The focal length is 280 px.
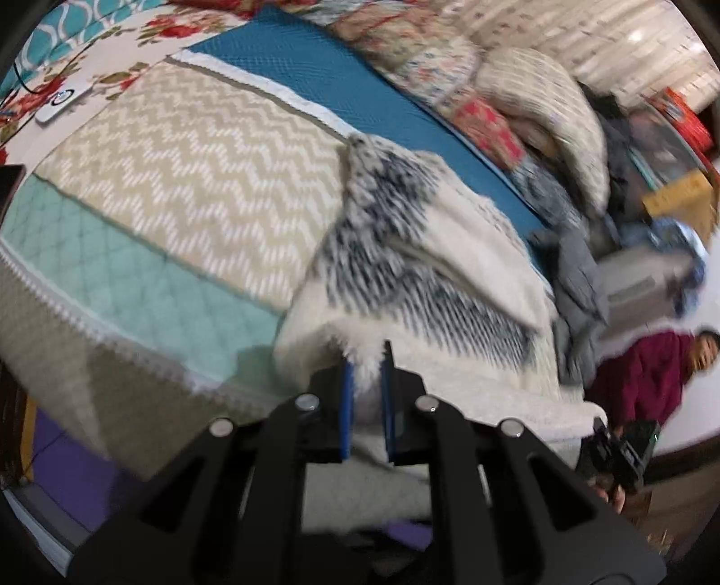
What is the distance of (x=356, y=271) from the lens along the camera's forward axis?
0.273 m

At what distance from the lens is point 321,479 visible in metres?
0.191

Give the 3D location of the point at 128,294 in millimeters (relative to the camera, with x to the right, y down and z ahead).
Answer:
(-182, 7, 157)

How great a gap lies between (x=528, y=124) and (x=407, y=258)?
2.261 feet

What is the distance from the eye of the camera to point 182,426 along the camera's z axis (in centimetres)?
14.9

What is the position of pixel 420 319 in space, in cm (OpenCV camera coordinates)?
(6.0, 3.6, 29.2)

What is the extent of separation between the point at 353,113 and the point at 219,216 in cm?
32.6

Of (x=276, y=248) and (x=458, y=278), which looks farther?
(x=458, y=278)

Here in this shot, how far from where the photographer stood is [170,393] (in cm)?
15.4

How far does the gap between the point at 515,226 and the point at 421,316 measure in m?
0.483

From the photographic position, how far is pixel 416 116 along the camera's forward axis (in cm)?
53.7

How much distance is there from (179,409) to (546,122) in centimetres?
94.9

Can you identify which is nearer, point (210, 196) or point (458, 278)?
point (210, 196)

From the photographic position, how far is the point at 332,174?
333 millimetres

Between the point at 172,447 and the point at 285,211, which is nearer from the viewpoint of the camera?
the point at 172,447

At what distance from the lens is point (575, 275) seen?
57.5 cm

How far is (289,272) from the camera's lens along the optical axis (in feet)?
0.828

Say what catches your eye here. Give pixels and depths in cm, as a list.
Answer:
- cream fleece garment [454,251]: 32.9 cm
- patterned bedspread [188,180]: 21.4 cm
